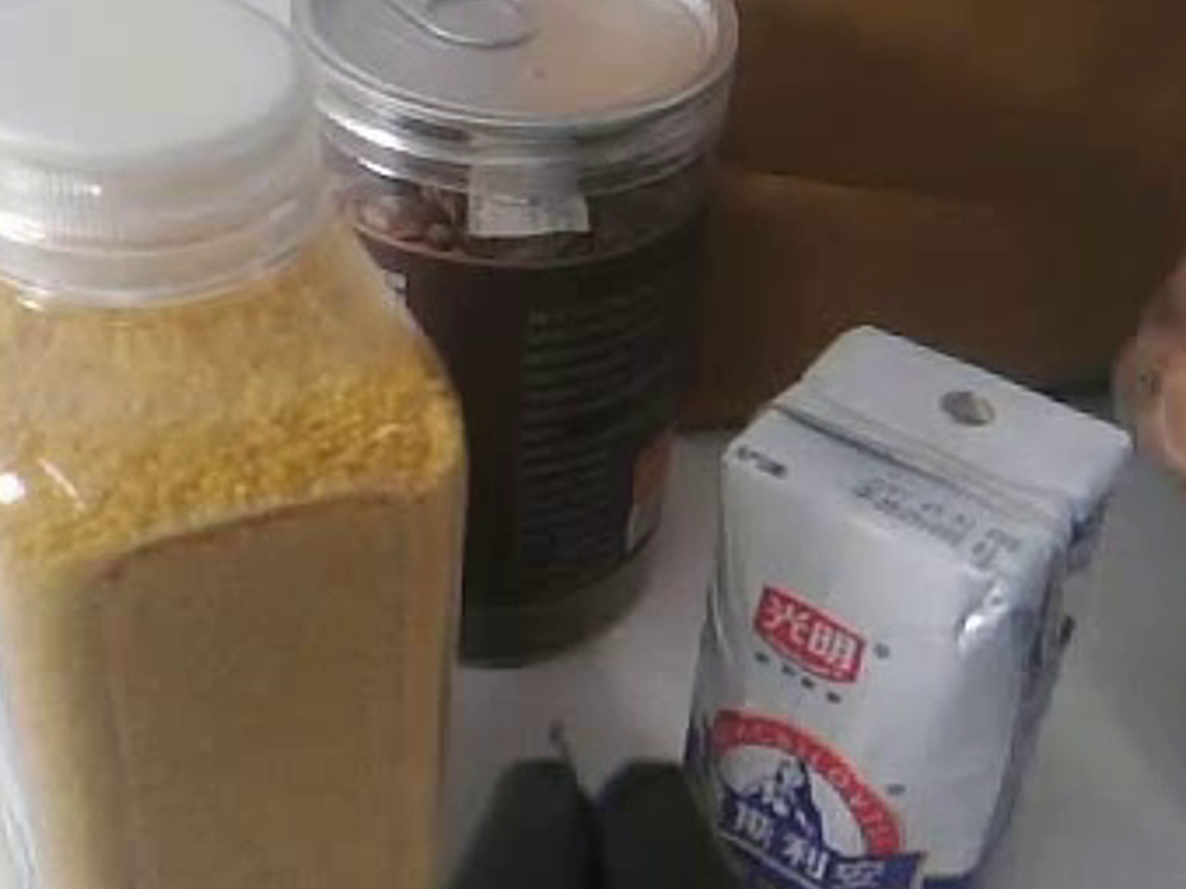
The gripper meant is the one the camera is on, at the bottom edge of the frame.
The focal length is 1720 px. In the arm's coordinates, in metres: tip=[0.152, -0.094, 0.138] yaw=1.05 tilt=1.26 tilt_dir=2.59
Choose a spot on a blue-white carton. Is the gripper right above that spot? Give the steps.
Blue-white carton: at (900, 680)
Spot straight below the gripper: below the image
Gap right in the image ≈ 0.049 m
Gap up in the image ≈ 0.083 m
Image right, in the arm's axes = (cos(yaw), sin(yaw)) = (cos(1.05), sin(1.05)) = (0.498, 0.867)
Image up, in the arm's axes = (-sin(yaw), cos(yaw)) = (-0.867, 0.498)
Move = gap right × image right + gap up × image up = 0.049 × (0.498, 0.867) + 0.083 × (-0.867, 0.498) = (-0.048, 0.084) m
Goal = tip + move = (0.152, -0.094) + (-0.048, 0.084) = (0.104, -0.010) m
Distance to move = √((-0.048)² + 0.084²) = 0.097 m
Lined up (within 0.02 m)? 0.097 ≥ 0.02, so no
